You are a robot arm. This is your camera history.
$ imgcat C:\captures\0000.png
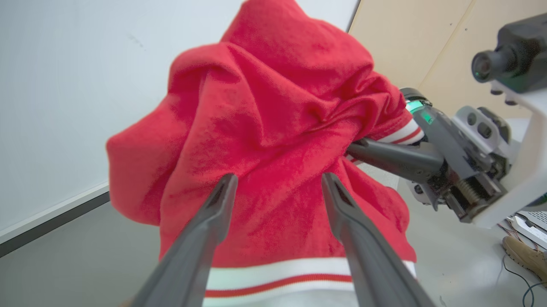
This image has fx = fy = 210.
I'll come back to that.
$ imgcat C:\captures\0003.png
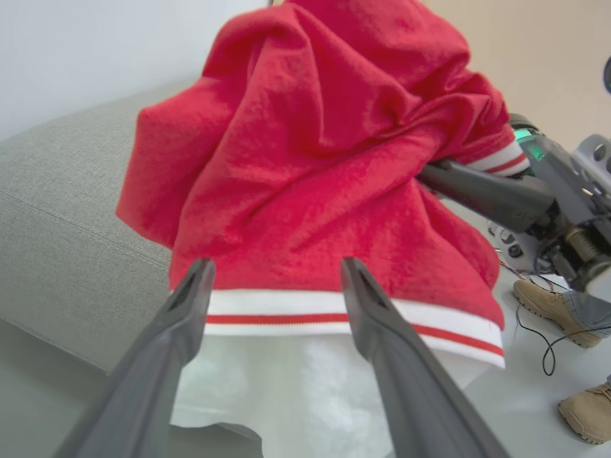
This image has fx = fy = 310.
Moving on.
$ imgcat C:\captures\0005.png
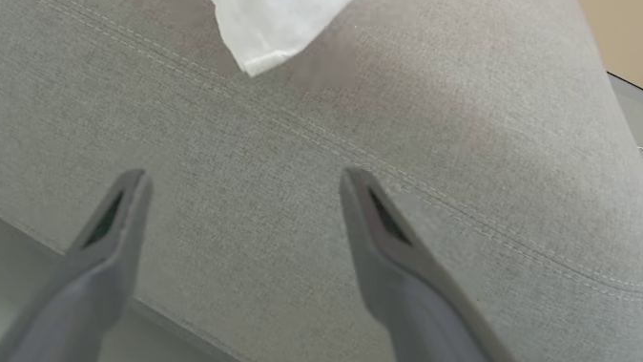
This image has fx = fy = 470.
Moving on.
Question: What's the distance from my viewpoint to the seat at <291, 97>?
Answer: Its depth is about 11.2 inches.

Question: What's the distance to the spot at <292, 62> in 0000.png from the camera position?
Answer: 4.5 inches, roughly.

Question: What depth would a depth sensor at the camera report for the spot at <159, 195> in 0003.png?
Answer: Somewhere near 5.2 inches.

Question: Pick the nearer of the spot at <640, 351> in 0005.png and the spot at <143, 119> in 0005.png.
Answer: The spot at <143, 119> in 0005.png is nearer the lens.

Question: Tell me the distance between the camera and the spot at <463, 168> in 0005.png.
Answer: About 11.8 inches.

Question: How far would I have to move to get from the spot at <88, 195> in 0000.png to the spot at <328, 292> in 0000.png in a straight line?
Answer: Just about 27.2 inches.

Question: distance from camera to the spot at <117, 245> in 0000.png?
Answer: I'd estimate 21.5 inches.

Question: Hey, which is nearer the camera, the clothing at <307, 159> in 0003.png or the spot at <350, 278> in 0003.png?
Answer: The spot at <350, 278> in 0003.png, by the look of it.

